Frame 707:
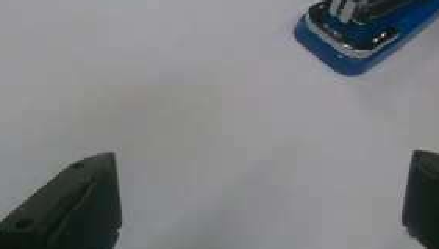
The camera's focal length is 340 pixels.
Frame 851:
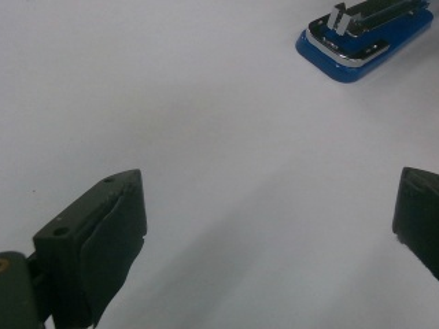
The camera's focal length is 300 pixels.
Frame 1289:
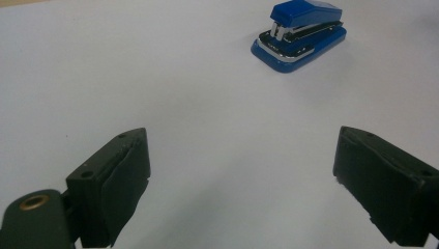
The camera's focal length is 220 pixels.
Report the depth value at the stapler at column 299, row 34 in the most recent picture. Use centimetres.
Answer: The camera depth at the stapler at column 299, row 34 in the most recent picture is 24 cm.
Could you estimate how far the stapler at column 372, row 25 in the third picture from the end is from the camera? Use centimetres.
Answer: The estimated depth of the stapler at column 372, row 25 in the third picture from the end from the camera is 22 cm.
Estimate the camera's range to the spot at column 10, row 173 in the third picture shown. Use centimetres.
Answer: The spot at column 10, row 173 in the third picture shown has a depth from the camera of 15 cm.
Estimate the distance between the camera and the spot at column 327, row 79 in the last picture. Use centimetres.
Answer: The z-distance from the camera to the spot at column 327, row 79 in the last picture is 24 cm.
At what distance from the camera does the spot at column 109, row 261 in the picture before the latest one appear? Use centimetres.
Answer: The camera depth at the spot at column 109, row 261 in the picture before the latest one is 7 cm.
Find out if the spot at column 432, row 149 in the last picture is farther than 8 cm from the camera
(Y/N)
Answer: Y
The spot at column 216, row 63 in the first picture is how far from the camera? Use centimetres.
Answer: Looking through the camera, the spot at column 216, row 63 in the first picture is about 21 cm away.
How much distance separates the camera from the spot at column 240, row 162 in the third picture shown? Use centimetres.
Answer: Along the camera's viewing axis, the spot at column 240, row 162 in the third picture shown is 17 cm out.
